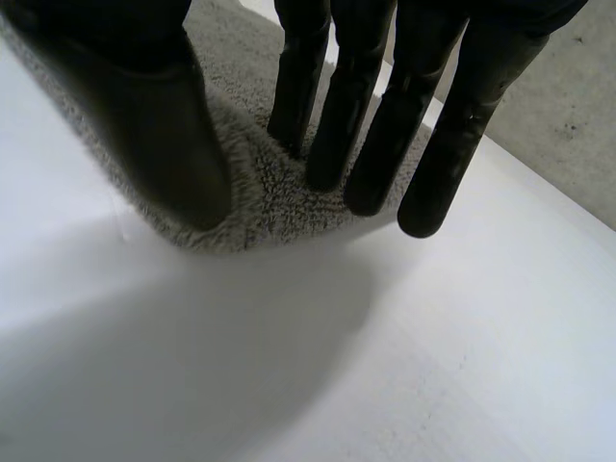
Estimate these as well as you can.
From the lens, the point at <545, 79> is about 0.551 m away.
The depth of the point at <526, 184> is 0.526 m.
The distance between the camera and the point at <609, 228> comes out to 0.539 m.
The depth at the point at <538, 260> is 0.408 m.
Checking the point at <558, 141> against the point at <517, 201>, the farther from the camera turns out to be the point at <558, 141>.
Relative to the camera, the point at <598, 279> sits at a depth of 0.428 m.
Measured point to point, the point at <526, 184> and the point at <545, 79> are 0.165 m apart.
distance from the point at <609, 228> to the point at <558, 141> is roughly 0.145 m
